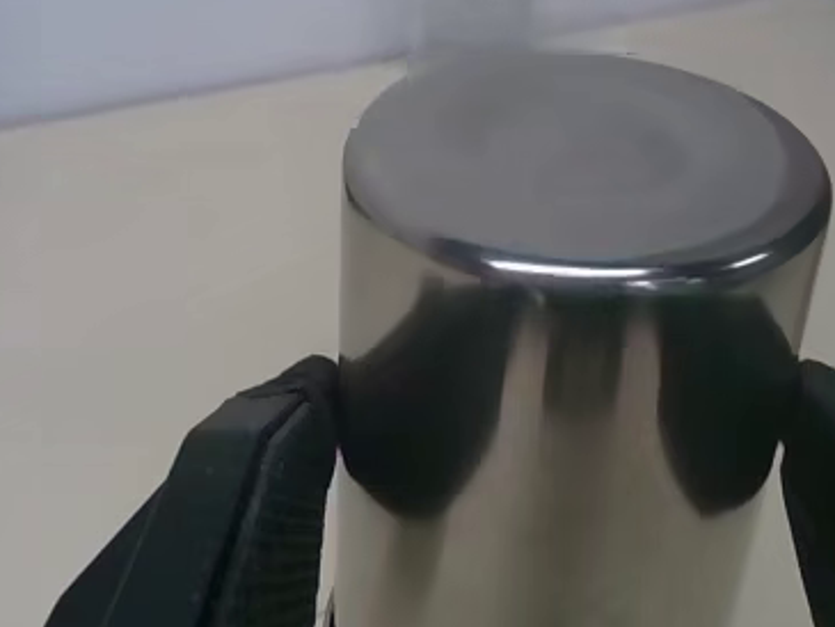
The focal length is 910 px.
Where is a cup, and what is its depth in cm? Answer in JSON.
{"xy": [561, 451], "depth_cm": 8.2}
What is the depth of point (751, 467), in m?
0.09
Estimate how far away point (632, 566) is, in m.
0.09
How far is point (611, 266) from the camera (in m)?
0.08
